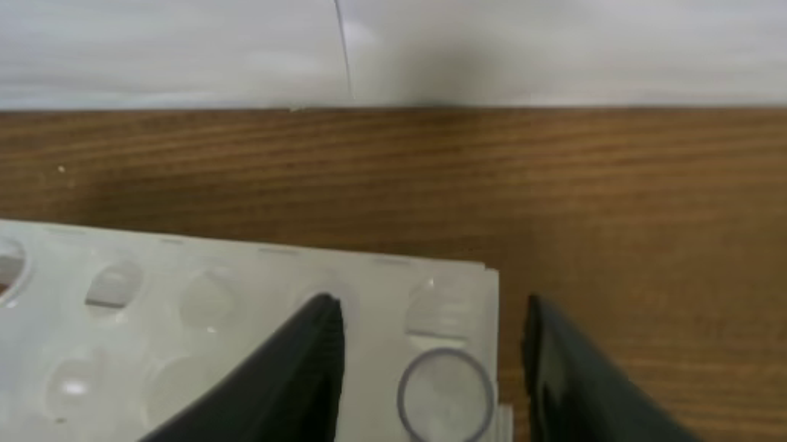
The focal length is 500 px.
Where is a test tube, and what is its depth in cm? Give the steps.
Pixel: (446, 393)
Opposite edges: (398, 394), (491, 394)
Apparent size = 491 - 398 = 93 px
Actual size ~ 2.2 cm
Depth = focal length * actual size / apparent size = 500 * 2.2 / 93 = 11.8 cm
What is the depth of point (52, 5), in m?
0.21
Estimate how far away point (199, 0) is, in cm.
21.2
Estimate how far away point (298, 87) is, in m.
0.26
